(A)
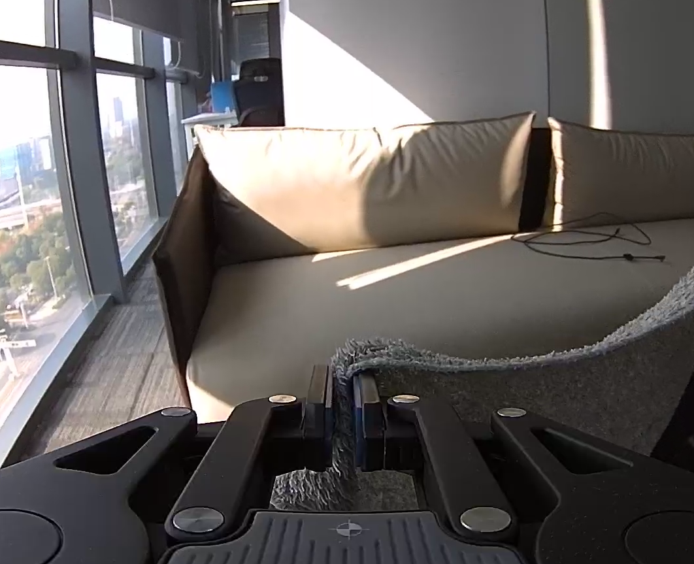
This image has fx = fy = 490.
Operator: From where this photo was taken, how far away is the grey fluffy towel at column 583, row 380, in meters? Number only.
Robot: 0.17
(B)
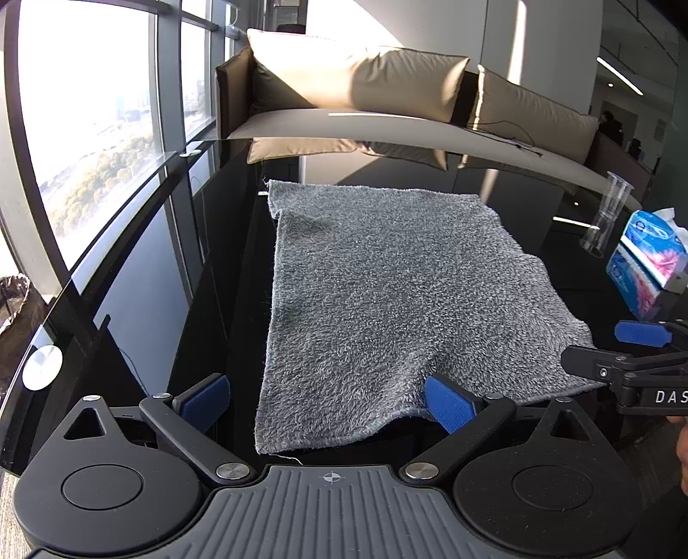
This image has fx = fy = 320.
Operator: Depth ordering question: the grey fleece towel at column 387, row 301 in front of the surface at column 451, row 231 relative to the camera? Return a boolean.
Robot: true
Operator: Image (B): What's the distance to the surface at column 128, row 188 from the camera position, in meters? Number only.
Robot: 1.48
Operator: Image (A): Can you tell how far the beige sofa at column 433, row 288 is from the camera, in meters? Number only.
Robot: 1.07
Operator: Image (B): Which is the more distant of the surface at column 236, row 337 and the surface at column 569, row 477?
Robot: surface at column 236, row 337
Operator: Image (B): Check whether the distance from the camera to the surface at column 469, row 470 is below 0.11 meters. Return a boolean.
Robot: true
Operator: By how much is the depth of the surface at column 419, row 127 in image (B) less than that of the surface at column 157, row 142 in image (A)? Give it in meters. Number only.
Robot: 2.42
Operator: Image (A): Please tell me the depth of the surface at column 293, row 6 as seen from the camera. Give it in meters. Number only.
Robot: 1.45
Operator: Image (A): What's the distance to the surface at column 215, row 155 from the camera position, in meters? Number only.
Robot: 1.28
